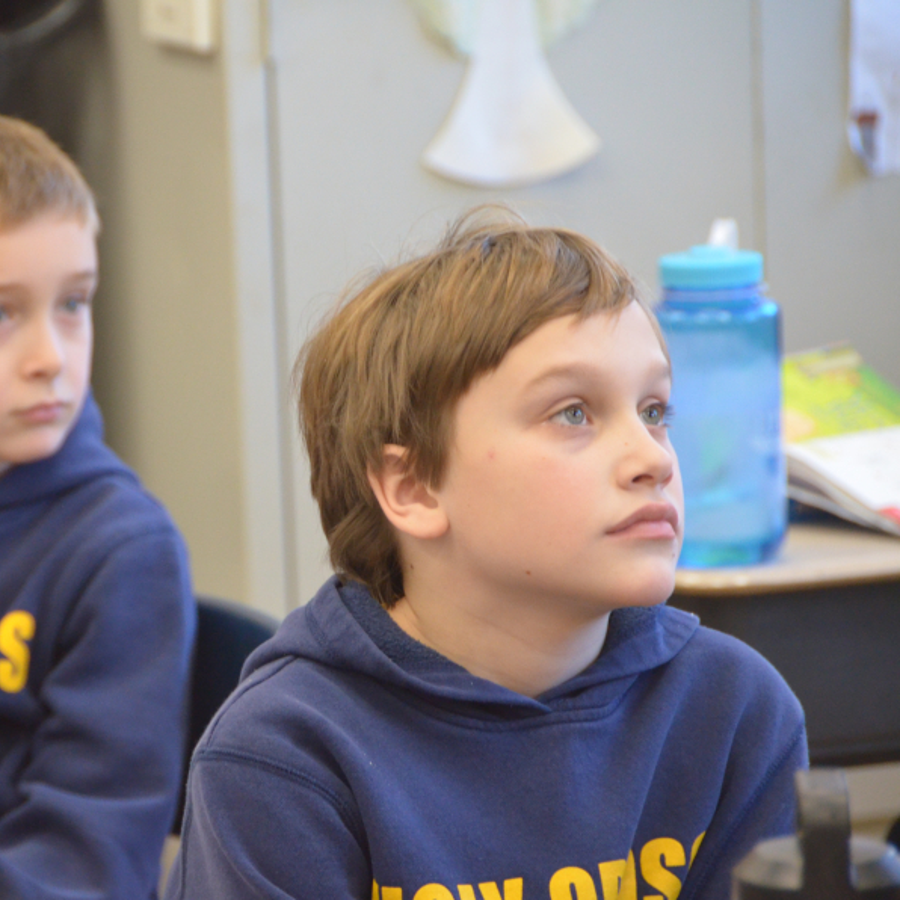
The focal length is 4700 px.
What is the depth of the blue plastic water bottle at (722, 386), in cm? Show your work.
Endpoints: (712, 246), (738, 565)
Real span ≈ 20.8 cm
Apparent span = sqrt((738 - 712)^2 + (565 - 246)^2) = 320 px
Depth = focal length * real span / apparent span = 4700 * 20.8 / 320 = 305.5 cm
